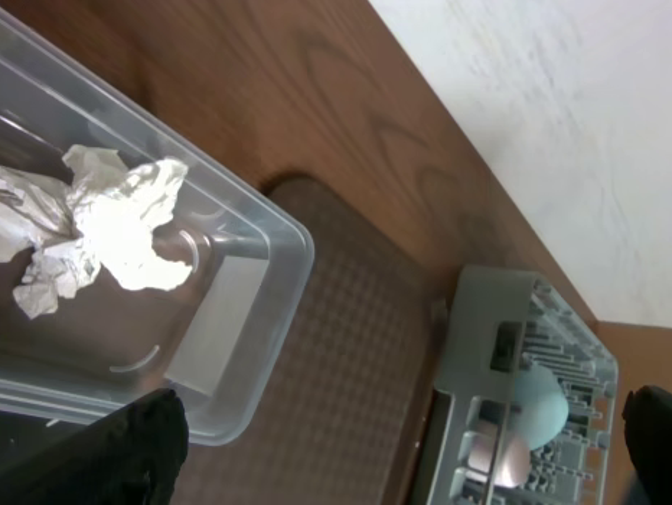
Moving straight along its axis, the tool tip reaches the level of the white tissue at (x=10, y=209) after 13.5 cm.
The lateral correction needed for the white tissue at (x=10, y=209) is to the left.
